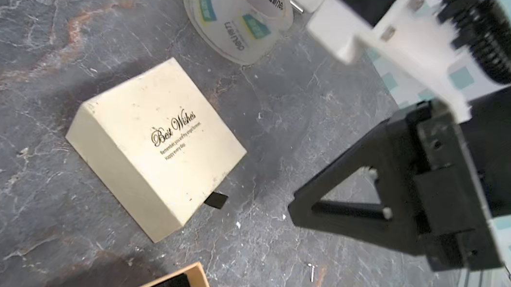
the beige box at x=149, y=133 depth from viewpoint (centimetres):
18.3
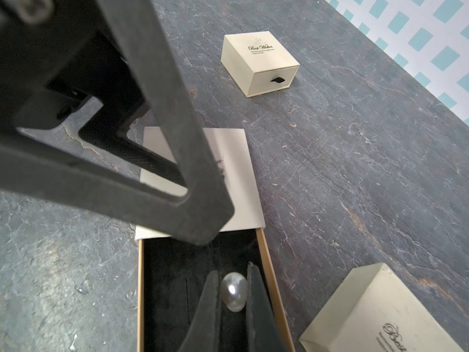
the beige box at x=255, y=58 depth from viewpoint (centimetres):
25.9
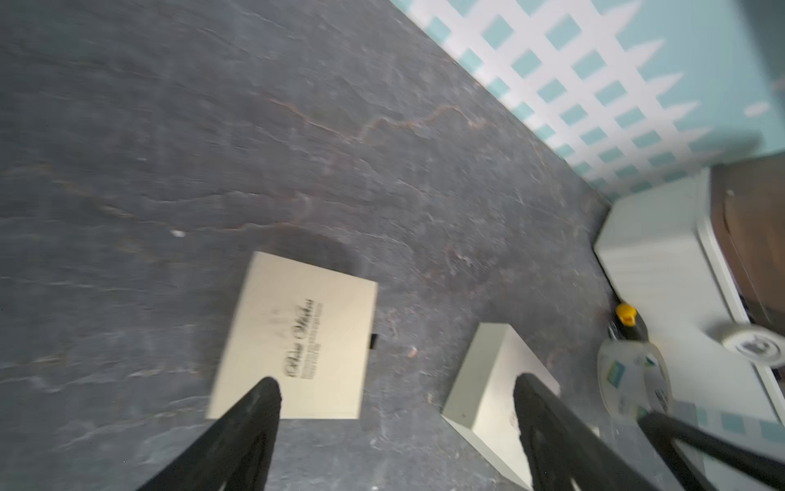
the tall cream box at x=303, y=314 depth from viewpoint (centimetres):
16.3
